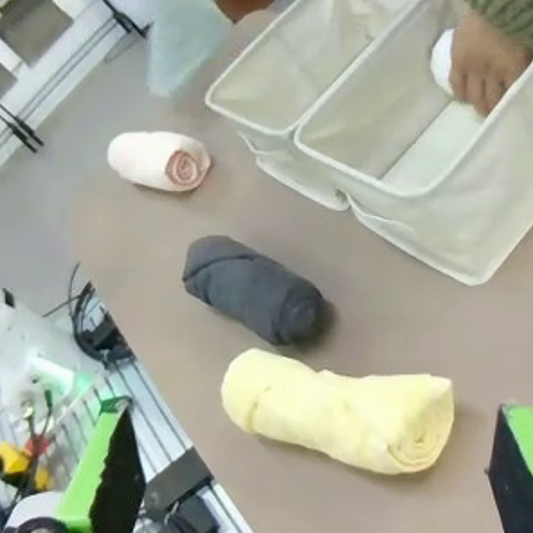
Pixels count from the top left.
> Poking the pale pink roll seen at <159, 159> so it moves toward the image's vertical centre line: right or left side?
left
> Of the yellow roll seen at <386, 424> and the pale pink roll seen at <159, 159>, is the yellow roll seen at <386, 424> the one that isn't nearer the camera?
no
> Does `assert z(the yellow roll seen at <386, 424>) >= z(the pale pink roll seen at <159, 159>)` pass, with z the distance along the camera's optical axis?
no
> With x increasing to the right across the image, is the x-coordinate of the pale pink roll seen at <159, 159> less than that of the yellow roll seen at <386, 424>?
yes
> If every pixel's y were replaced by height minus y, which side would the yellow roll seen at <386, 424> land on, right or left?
right
